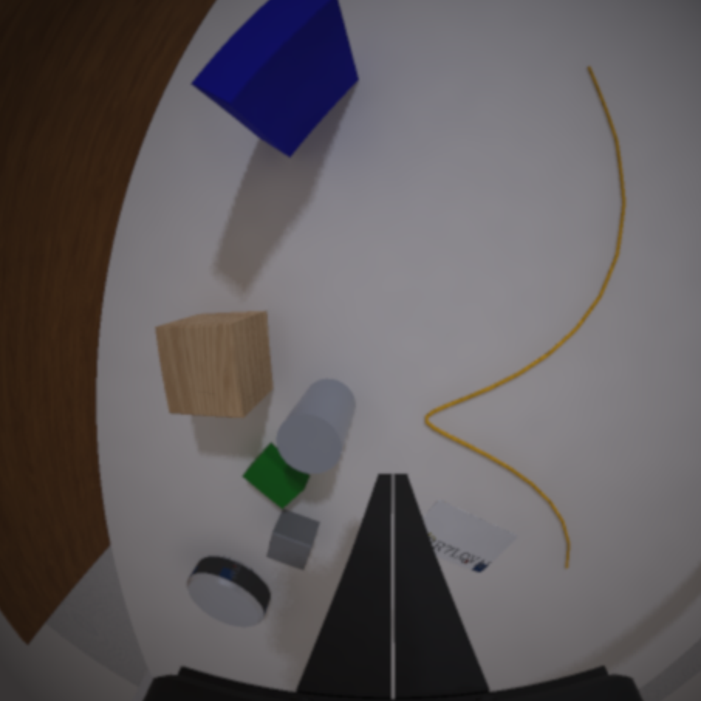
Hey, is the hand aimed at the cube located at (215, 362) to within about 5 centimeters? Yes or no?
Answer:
no
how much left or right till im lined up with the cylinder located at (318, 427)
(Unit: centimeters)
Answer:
3.9 centimeters left
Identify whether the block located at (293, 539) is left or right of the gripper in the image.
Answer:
left
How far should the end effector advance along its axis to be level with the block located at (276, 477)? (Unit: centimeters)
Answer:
about 7.9 centimeters
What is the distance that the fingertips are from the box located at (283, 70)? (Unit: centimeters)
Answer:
about 19.4 centimeters
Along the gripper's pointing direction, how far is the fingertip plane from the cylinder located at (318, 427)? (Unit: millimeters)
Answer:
about 36 millimeters
